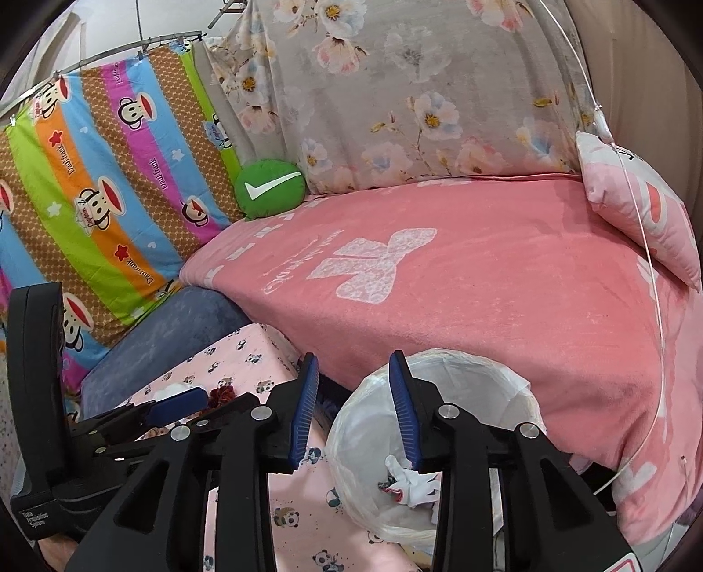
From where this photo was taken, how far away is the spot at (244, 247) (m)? The spot at (244, 247) sits about 0.920 m away.
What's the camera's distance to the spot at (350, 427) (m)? Depth: 0.312 m.
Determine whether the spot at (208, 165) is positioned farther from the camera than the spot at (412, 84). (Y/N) Y
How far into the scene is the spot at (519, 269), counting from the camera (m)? Estimated at 0.389 m.
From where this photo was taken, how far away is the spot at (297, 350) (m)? I'd say 0.656 m.
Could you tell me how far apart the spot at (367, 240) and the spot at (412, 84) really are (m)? Close to 0.547 m.
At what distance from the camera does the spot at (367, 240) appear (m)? Somewhere near 0.644 m.
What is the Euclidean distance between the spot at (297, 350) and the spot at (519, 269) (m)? Around 0.522 m.
